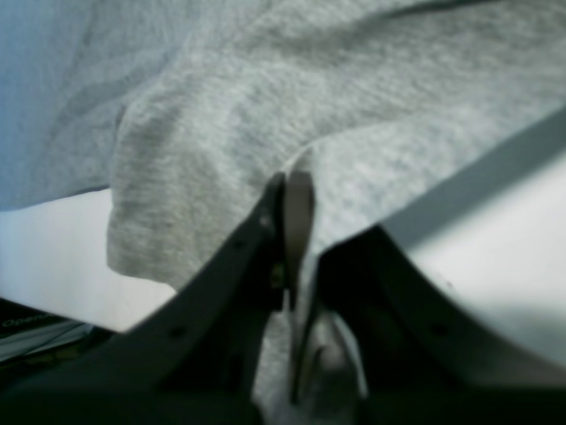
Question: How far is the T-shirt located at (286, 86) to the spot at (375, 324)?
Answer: about 10.1 cm

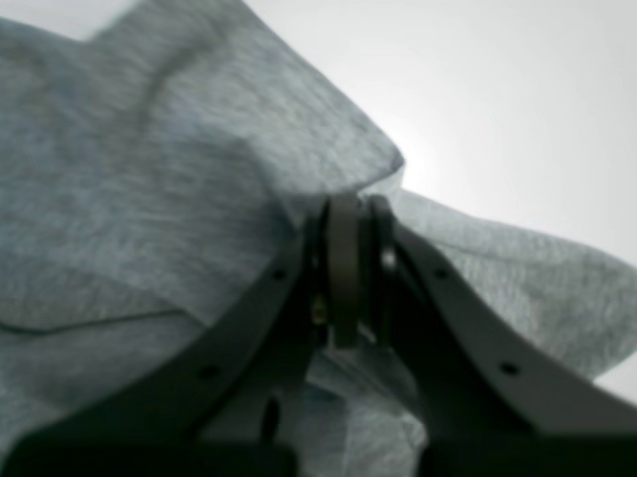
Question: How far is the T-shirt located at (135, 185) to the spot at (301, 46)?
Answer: about 8.7 cm

